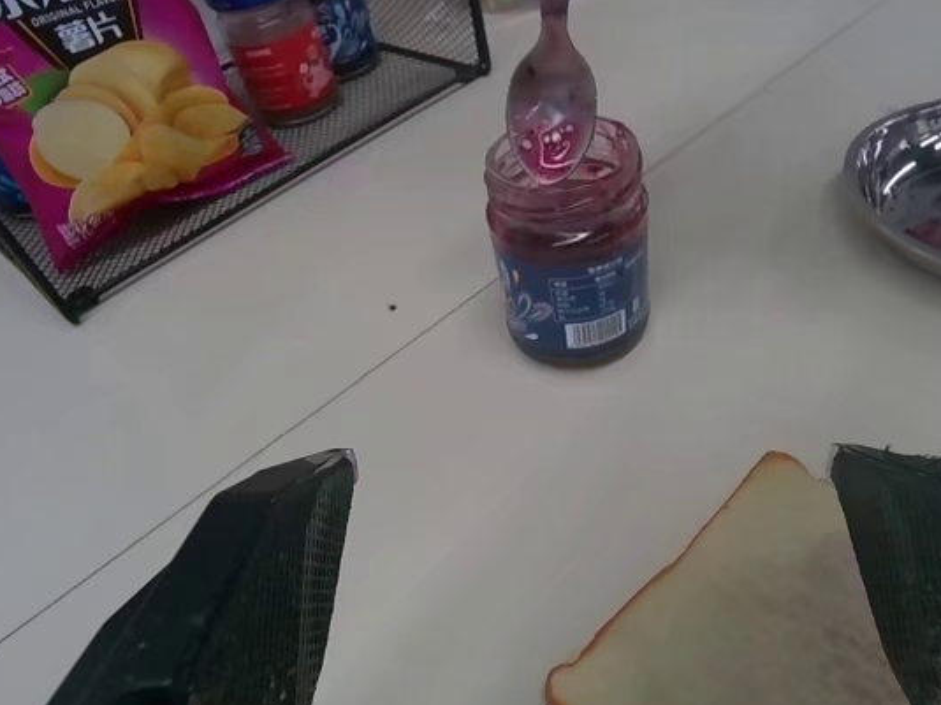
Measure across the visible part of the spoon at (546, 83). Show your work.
True span ≈ 2.6 cm
Endpoints: (510, 83), (595, 83)
Span in pixels = 595 − 510 = 85 px
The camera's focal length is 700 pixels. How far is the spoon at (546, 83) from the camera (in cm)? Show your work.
Distance = focal length × true span ÷ span in pixels = 700 × 2.6 ÷ 85 = 21.4 cm
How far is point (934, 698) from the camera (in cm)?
7.7
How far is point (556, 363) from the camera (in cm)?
27.3
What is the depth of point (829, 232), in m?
0.314
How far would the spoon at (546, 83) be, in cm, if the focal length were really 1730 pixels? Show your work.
Distance = focal length × true span ÷ span in pixels = 1730 × 2.6 ÷ 85 = 52.9 cm
